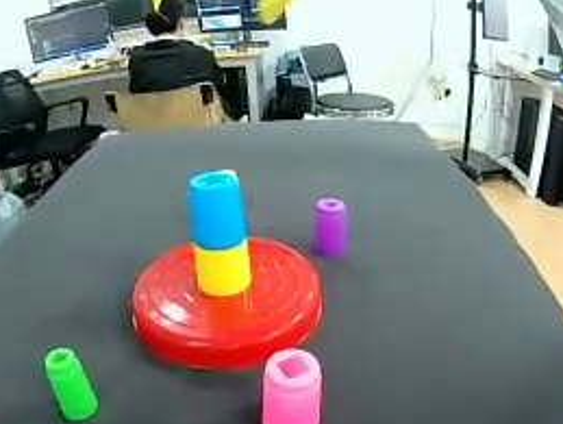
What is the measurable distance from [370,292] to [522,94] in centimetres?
308.9

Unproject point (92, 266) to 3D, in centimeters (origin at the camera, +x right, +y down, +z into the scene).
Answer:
(-21.4, 5.8, 48.8)

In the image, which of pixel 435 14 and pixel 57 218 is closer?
pixel 57 218

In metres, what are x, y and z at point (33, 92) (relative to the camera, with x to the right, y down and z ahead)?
(-1.430, -0.798, 2.429)

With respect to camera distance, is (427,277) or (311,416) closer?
(311,416)

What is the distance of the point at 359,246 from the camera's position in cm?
51.0

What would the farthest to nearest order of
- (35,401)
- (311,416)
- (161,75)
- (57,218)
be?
(161,75), (57,218), (35,401), (311,416)

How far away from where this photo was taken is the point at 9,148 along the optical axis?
7.253 feet

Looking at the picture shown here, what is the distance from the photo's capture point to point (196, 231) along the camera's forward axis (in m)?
0.374

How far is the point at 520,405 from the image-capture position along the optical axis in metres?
0.302

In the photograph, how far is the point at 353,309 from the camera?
410 mm

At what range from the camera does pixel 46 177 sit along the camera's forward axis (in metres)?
2.488

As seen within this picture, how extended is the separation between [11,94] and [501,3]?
2.870m

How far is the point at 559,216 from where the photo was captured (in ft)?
8.090

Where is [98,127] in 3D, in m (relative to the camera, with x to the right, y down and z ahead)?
(-0.965, -0.498, 2.348)

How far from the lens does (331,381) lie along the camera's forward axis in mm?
331

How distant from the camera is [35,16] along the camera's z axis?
2.747m

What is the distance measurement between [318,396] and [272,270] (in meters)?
0.166

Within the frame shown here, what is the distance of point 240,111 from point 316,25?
1.257 meters

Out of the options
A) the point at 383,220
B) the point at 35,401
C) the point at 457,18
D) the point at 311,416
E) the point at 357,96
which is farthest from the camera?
the point at 457,18

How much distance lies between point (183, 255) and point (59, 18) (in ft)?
9.955

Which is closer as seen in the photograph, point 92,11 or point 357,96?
point 357,96

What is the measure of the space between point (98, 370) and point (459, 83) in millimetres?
3578
